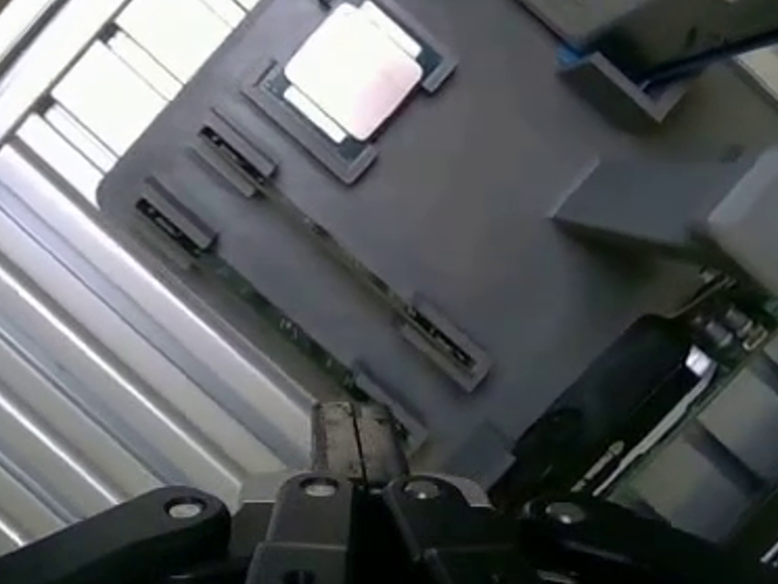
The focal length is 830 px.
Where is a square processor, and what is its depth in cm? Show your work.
Location: (358, 68)
Opposite edges: (318, 111), (396, 24)
Apparent span = sqrt((396 - 318)**2 + (111 - 24)**2) = 117 px
Actual span ~ 4.5 cm
Distance from the camera = focal length * actual span / apparent span = 830 * 4.5 / 117 = 31.9 cm
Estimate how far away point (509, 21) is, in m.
0.325
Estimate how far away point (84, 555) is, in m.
0.091
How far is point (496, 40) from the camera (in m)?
0.325
